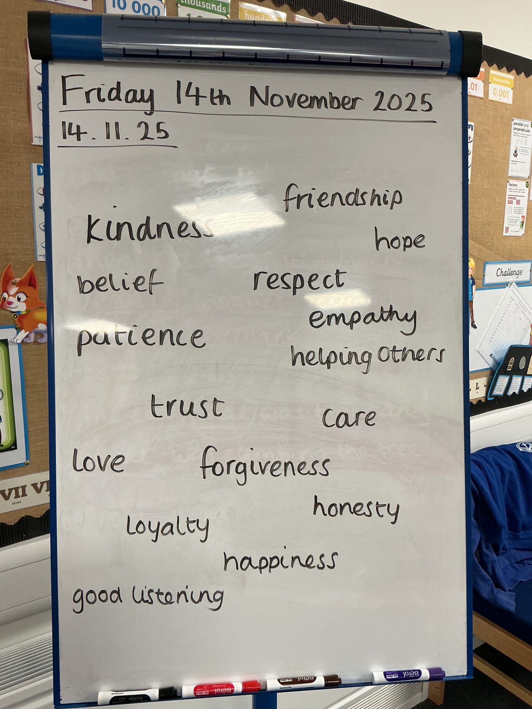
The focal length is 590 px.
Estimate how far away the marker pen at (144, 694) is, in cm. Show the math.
Edge pixels: (98, 698), (180, 693)
True size across the view: about 13.1 cm
Size in the image = sqrt((180 - 98)^2 + (698 - 693)^2) = 82 px
Distance = focal length * true size / size in the image = 590 * 13.1 / 82 = 94.3 cm
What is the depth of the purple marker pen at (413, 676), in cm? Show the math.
Edge pixels: (372, 677), (445, 673)
True size across the view: about 12.0 cm
Size in the image = sqrt((445 - 372)^2 + (677 - 673)^2) = 73 px
Distance = focal length * true size / size in the image = 590 * 12.0 / 73 = 97.0 cm
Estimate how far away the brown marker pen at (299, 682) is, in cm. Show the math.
Edge pixels: (266, 685), (341, 680)
True size across the view: about 12.3 cm
Size in the image = sqrt((341 - 266)^2 + (685 - 680)^2) = 75 px
Distance = focal length * true size / size in the image = 590 * 12.3 / 75 = 96.8 cm
